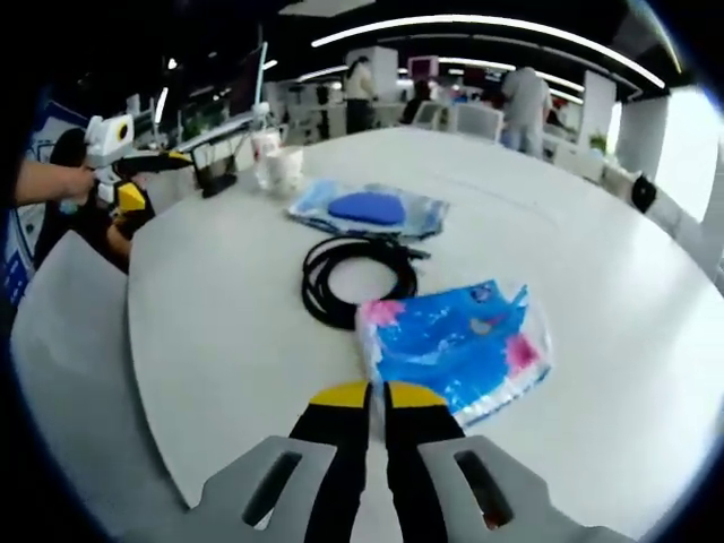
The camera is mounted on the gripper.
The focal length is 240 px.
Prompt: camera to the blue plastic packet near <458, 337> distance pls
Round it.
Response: 0.16 m.

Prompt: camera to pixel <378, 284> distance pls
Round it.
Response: 0.22 m.

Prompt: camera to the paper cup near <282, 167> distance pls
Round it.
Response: 0.34 m.

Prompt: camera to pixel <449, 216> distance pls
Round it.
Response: 0.32 m.

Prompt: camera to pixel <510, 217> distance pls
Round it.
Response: 0.32 m.

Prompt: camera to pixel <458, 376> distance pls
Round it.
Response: 0.14 m.

